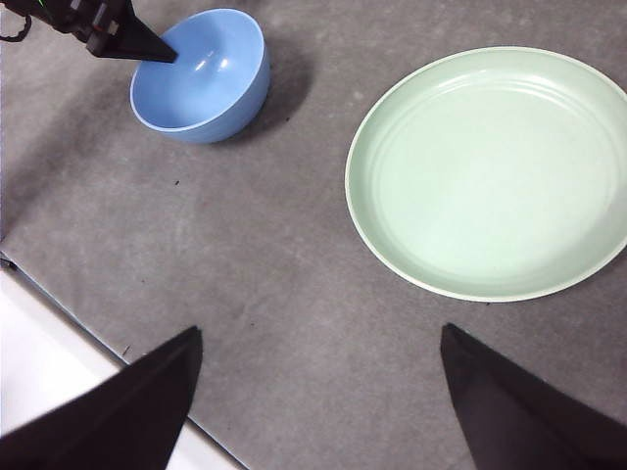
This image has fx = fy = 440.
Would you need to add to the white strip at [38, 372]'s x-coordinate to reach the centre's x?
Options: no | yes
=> yes
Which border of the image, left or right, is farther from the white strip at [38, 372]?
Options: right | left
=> right
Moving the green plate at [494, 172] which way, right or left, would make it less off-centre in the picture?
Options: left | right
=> left
